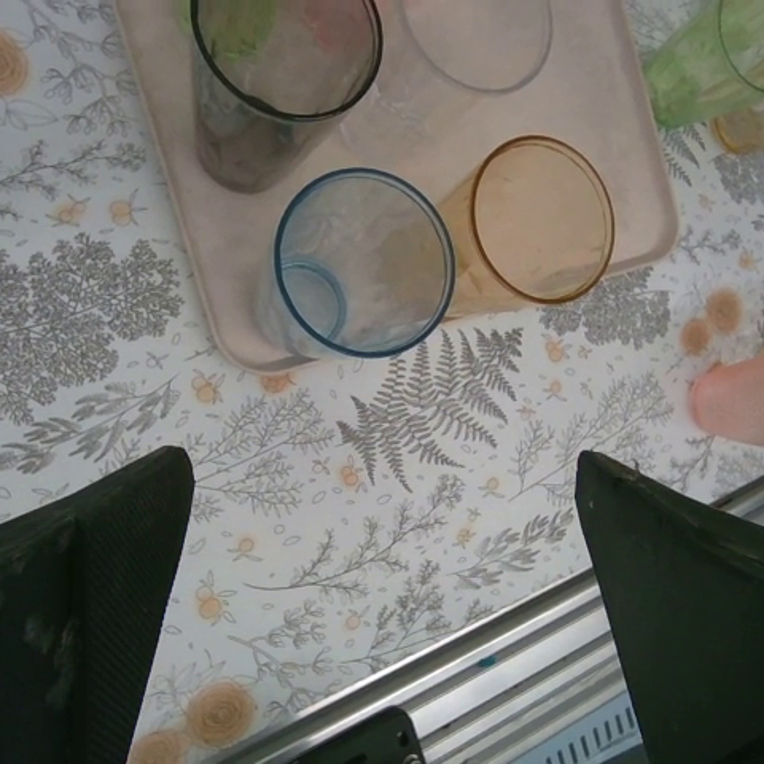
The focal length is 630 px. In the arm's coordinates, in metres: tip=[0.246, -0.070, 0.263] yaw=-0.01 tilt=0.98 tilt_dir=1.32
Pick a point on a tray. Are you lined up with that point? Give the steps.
Tray: at (584, 99)
Spot straight below the gripper: (249, 439)
Gap right in the picture: about 0.255 m
Gap up in the picture: about 0.263 m
Picture right, in the arm's axes = (cos(yaw), sin(yaw)) = (cos(-0.01), sin(-0.01)) = (1.000, -0.010)
Picture up, in the arm's axes = (-sin(yaw), cos(yaw)) = (0.010, 1.000)
Move = gap right * picture right + gap up * picture up = 0.255 * (1.000, -0.010) + 0.263 * (0.010, 1.000) = (0.258, 0.260) m
New position = tip + move = (0.246, -0.070) + (0.258, 0.260) = (0.504, 0.190) m
Distance to move = sqrt(0.258^2 + 0.260^2) = 0.366 m
Lined up (within 0.02 m)? 0.366 >= 0.02, so no
